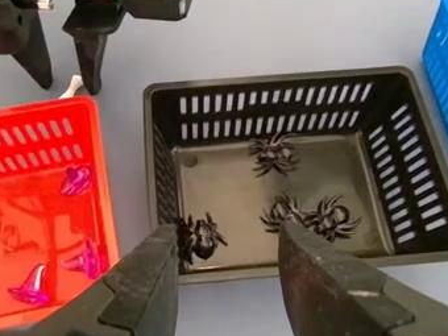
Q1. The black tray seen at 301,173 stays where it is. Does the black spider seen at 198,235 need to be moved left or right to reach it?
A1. Right

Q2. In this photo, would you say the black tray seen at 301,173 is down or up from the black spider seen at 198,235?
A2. Up

